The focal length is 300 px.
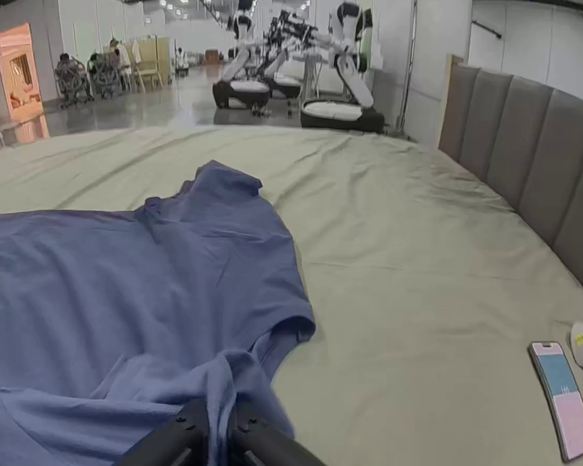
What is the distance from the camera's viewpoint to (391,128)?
3.452 meters

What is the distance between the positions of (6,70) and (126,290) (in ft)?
29.533

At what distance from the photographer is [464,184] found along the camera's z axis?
0.787 m

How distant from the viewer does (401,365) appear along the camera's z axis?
274 mm

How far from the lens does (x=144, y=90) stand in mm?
5947

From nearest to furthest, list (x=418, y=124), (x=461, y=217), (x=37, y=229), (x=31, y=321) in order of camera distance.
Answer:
1. (x=31, y=321)
2. (x=37, y=229)
3. (x=461, y=217)
4. (x=418, y=124)

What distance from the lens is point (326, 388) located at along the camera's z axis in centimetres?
24.2

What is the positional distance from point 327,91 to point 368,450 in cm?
584.3

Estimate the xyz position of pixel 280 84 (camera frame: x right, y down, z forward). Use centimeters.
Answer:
(-6.4, -243.0, 461.8)

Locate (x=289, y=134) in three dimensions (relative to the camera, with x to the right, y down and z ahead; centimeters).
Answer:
(0.5, -31.6, 94.8)

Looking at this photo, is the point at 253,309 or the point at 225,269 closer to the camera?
the point at 253,309

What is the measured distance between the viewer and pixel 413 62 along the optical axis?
2.893 meters

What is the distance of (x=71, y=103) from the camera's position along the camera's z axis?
5.076 m

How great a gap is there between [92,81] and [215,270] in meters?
7.120

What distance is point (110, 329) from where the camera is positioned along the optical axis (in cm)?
24.7

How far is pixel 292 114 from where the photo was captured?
3.681 metres

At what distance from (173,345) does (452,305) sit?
1.122 ft

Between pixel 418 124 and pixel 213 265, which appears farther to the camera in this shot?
pixel 418 124

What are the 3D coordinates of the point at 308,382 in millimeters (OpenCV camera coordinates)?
(20, 130, 245)

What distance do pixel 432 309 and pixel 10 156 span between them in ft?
4.322

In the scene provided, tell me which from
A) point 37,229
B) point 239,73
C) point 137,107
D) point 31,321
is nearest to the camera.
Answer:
point 31,321

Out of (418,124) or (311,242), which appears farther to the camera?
(418,124)

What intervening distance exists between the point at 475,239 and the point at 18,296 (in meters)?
0.735
